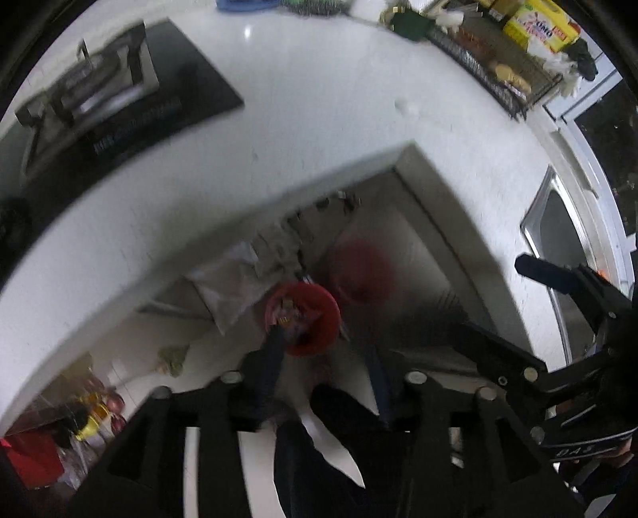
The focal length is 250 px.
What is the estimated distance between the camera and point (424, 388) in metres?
0.070

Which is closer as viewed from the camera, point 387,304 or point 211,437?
point 211,437

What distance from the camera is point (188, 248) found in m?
0.136

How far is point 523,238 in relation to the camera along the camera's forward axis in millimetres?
219

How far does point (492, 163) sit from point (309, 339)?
2.387ft

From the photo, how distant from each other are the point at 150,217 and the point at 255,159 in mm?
83

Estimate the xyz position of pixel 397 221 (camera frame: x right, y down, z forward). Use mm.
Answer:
(100, -61, 304)

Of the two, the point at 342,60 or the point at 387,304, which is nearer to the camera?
the point at 342,60

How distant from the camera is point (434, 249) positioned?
0.272 meters

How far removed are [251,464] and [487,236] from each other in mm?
1070

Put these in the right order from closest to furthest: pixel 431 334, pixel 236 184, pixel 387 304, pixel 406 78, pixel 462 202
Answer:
pixel 236 184 → pixel 462 202 → pixel 406 78 → pixel 431 334 → pixel 387 304

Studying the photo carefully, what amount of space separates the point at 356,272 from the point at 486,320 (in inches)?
11.96

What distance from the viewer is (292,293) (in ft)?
2.508

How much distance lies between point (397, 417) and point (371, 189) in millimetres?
293

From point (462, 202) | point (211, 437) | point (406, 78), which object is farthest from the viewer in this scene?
point (406, 78)

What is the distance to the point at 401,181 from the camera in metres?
0.253

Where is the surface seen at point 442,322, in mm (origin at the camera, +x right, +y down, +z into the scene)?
(191, 86, 342)

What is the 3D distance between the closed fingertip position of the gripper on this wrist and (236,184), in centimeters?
10.8

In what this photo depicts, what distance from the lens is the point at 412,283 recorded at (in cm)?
35.8

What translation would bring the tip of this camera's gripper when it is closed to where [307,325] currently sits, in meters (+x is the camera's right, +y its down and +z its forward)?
(-0.048, 0.159, 0.676)

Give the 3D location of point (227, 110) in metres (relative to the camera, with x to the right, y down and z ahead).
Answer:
(-0.077, -0.129, 0.158)

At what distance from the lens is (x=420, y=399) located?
0.213ft

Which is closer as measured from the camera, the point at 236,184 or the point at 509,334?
the point at 236,184

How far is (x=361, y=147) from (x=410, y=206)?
11.3 centimetres

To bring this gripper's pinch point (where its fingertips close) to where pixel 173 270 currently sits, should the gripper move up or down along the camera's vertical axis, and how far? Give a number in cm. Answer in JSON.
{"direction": "up", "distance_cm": 3.3}

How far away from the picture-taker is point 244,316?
825mm

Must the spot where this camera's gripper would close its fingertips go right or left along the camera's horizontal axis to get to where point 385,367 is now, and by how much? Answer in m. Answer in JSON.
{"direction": "right", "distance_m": 0.024}
